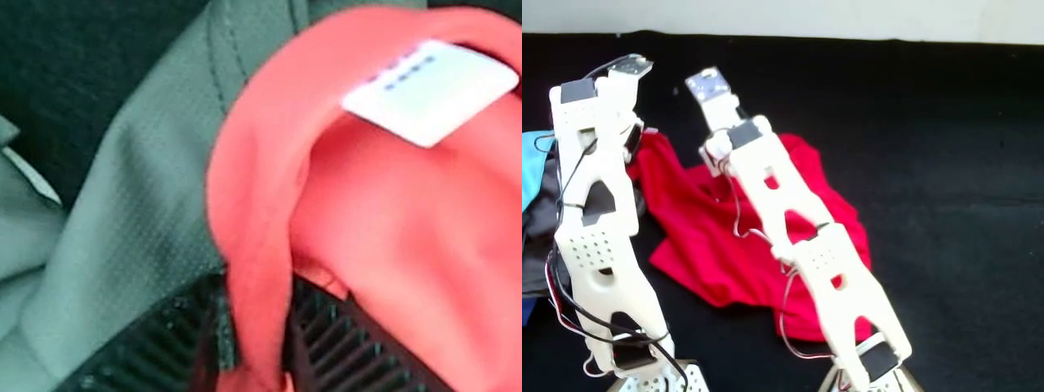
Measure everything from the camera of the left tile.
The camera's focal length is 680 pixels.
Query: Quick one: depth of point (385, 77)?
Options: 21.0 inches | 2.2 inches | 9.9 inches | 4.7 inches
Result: 4.7 inches
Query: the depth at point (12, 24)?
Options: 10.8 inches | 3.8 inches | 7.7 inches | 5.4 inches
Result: 5.4 inches
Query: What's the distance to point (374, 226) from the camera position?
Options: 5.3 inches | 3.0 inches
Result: 5.3 inches
